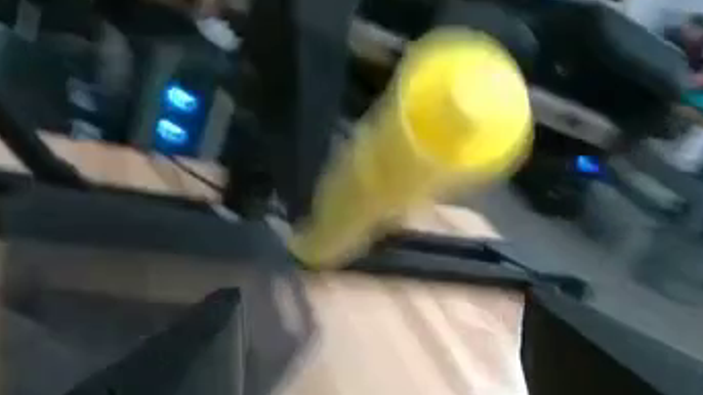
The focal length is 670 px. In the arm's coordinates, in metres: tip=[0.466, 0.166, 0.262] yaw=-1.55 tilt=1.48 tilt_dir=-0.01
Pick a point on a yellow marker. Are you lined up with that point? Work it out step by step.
Yellow marker: at (443, 138)
Going straight down, the gripper lands at: (397, 319)
Error right in the image ≈ -0.006 m, after correcting for the viewing angle (in raw pixels, the point is right of the landing spot)
Error up in the image ≈ -0.005 m, after correcting for the viewing angle (in raw pixels, the point is above the landing spot)
Image right, in the arm's axes = (cos(yaw), sin(yaw)) = (cos(-1.55), sin(-1.55)) = (0.021, -1.000)
Image up, in the arm's axes = (-sin(yaw), cos(yaw)) = (1.000, 0.021)
Move = error right * image right + error up * image up = -0.006 * (0.021, -1.000) + (-0.005) * (1.000, 0.021) = (-0.005, 0.006) m
Target = tip + move = (0.466, 0.166) + (-0.005, 0.006) = (0.461, 0.172) m
Length of the move = sqrt((-0.005)^2 + 0.006^2) = 0.008 m
Lined up (within 0.02 m)? 0.008 < 0.02, so yes
